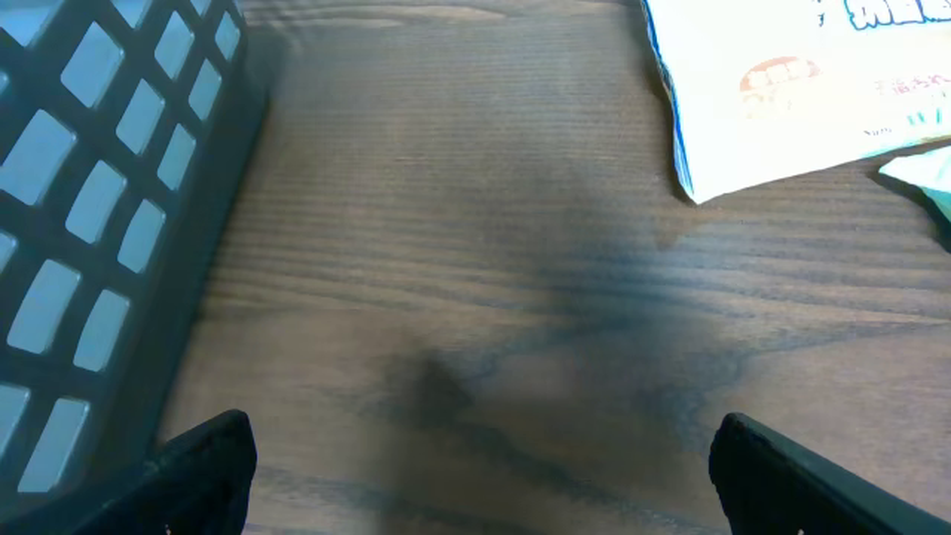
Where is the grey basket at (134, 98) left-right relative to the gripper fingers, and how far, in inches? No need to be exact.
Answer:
left 5 in
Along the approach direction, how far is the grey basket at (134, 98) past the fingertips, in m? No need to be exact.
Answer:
0.10 m
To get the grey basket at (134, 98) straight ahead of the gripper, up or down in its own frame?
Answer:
up
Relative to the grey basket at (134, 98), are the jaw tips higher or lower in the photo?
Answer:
lower
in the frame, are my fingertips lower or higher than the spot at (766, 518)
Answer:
higher
